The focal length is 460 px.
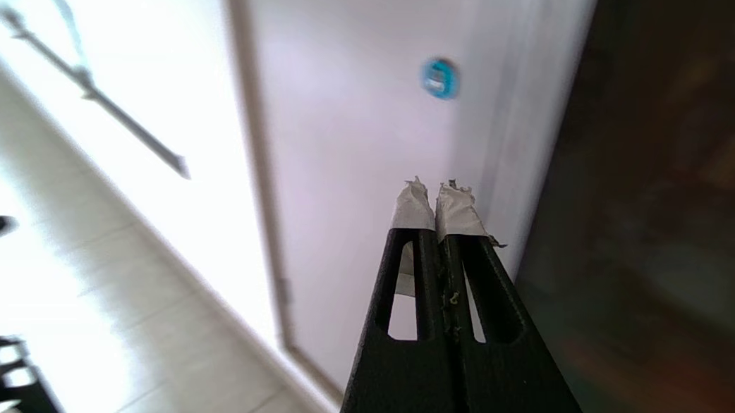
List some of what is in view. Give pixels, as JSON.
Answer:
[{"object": "dark cabinet glass", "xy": [702, 210]}]

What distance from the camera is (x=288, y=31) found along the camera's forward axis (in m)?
0.759

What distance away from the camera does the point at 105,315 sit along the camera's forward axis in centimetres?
179.7

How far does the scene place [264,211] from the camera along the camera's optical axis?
1130mm

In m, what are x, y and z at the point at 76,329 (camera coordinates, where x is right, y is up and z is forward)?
(-1.097, -0.466, 1.757)

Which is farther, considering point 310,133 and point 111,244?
point 111,244

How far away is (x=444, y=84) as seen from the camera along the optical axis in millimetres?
572

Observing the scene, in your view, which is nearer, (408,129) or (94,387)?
(408,129)

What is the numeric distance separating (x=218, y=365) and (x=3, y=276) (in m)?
1.135

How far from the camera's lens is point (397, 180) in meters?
0.712

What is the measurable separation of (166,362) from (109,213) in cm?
98.0

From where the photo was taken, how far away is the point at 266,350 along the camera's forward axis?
154.1 cm

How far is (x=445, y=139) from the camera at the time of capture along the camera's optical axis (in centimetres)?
60.8

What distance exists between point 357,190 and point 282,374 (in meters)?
0.959

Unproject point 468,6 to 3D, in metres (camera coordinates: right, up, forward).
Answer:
(0.112, 0.223, 0.505)

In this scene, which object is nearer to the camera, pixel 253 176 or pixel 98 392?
pixel 253 176

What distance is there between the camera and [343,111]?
2.439 ft

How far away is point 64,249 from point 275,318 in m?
1.301
